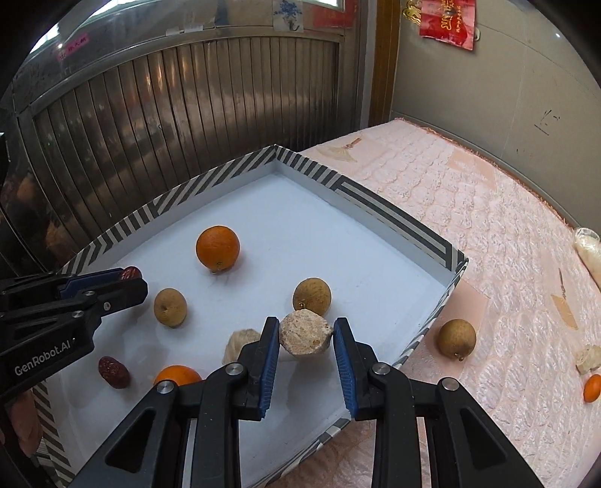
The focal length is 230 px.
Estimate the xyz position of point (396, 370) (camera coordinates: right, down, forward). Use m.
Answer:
(0.035, 0.038, 0.074)

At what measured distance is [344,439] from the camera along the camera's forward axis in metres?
0.10

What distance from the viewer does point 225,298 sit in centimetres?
15.5

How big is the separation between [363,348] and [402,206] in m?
0.18

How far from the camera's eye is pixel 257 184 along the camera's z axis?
239 mm

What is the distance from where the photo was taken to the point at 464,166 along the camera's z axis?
12.31 inches

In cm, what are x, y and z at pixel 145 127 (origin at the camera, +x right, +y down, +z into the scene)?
(-22.0, -19.7, 22.5)

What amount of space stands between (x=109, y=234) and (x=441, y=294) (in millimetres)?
286

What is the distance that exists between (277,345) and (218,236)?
86 mm

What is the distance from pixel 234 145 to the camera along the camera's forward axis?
1.205 feet

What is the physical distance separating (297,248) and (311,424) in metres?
0.13

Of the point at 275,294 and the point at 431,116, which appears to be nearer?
the point at 275,294

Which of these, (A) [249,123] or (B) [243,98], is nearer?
(B) [243,98]

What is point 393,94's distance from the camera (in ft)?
1.74

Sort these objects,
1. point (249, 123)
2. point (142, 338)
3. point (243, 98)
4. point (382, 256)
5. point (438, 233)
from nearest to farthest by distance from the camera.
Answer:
point (142, 338) → point (382, 256) → point (438, 233) → point (243, 98) → point (249, 123)

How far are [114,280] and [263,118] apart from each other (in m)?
0.39

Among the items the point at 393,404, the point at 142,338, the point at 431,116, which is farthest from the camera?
the point at 431,116

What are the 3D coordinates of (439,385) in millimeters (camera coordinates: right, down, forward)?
(49, 42, 64)

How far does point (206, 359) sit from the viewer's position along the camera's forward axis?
0.13 meters

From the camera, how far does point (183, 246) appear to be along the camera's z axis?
0.18 metres

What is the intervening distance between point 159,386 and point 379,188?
264 millimetres

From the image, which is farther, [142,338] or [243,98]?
[243,98]

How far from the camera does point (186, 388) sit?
6.8 centimetres
